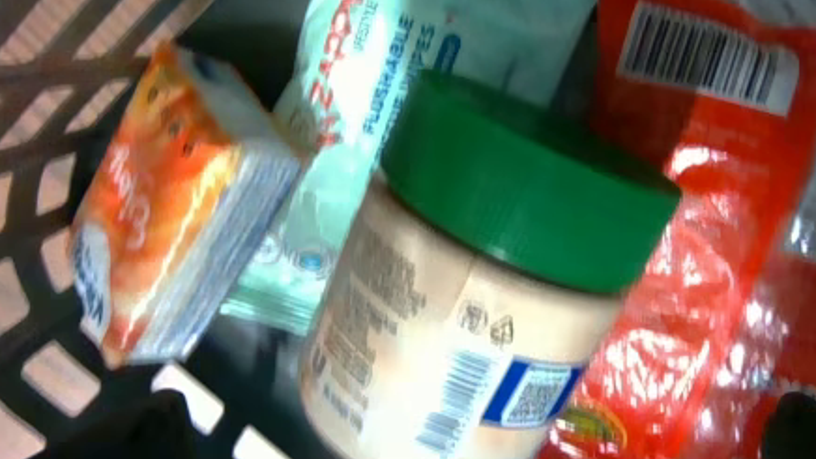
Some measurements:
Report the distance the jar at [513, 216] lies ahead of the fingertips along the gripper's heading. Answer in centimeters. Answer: 2.9 centimeters
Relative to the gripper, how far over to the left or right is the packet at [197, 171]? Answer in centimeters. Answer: 6.5 centimeters to the left
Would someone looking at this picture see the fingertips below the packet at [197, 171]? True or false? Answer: true
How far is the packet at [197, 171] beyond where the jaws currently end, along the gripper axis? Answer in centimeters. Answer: 6.2 centimeters
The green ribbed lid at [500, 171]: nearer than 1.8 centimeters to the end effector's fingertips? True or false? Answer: false
